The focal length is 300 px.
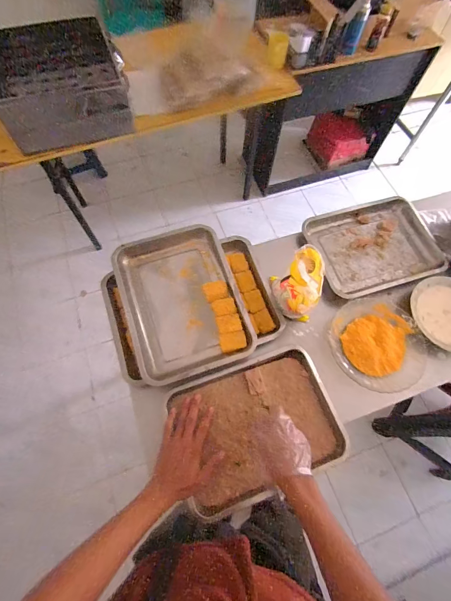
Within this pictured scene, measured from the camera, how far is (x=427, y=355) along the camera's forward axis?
68.1cm

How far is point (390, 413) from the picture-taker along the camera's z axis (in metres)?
1.346

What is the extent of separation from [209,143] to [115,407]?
1552mm

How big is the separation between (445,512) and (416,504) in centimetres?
9.9

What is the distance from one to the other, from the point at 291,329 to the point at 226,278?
0.665 feet

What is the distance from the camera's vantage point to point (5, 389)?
4.501 feet

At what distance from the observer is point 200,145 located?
1.779 meters

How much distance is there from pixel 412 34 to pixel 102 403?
2.139 metres

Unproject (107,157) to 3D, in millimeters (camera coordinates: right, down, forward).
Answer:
(-643, -783, 1620)

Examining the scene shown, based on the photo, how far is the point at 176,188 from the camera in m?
1.847

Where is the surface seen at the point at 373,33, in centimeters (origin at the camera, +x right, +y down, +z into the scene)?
(62.0, -111.9, 124.3)

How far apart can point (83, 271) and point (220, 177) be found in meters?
1.016

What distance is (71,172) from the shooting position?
5.061 feet

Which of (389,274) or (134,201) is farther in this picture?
(134,201)

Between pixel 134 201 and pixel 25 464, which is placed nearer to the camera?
pixel 25 464

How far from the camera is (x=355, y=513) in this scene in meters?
1.357

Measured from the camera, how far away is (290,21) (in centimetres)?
116.6

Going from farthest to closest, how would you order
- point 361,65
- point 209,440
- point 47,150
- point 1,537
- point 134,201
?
point 134,201 → point 361,65 → point 1,537 → point 47,150 → point 209,440

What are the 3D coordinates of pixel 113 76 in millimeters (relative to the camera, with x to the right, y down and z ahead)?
(-407, -818, 1083)

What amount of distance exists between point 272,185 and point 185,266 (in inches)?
51.99

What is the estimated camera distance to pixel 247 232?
6.164ft

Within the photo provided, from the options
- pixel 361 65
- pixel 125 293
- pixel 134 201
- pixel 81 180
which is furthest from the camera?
pixel 134 201
